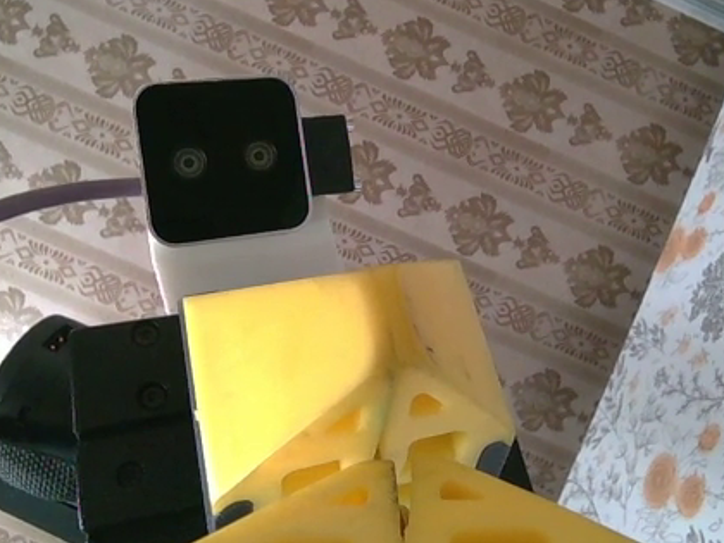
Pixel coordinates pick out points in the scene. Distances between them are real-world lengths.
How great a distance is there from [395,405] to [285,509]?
0.074 ft

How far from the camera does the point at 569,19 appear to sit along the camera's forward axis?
68.7cm

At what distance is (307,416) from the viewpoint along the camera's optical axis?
93 mm

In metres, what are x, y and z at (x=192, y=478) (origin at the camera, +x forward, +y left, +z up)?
(0.153, 0.037, -0.046)

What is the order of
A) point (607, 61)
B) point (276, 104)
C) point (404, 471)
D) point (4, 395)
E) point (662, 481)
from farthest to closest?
point (607, 61) → point (662, 481) → point (4, 395) → point (276, 104) → point (404, 471)

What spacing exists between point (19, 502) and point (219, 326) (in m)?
0.171

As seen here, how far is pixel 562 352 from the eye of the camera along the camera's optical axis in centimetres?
70.3

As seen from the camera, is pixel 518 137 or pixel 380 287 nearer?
pixel 380 287

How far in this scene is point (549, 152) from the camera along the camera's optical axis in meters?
0.694

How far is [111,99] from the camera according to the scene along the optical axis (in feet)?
2.260

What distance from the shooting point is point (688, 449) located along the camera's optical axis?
0.453m

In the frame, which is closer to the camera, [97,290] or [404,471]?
[404,471]

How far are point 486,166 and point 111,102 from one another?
0.392 meters

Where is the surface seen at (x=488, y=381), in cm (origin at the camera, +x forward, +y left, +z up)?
(10.7, -2.0, -1.7)

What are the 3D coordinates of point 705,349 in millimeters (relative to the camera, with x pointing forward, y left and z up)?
(480, -250, -56)

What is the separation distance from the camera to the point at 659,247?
0.699 meters

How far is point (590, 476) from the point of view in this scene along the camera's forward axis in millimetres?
577

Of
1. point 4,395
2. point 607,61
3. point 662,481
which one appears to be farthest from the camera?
point 607,61

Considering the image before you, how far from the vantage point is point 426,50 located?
688mm

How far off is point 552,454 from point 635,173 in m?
0.309

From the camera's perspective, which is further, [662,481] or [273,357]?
[662,481]

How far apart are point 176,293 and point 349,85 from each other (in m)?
0.557

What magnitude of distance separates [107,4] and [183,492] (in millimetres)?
661
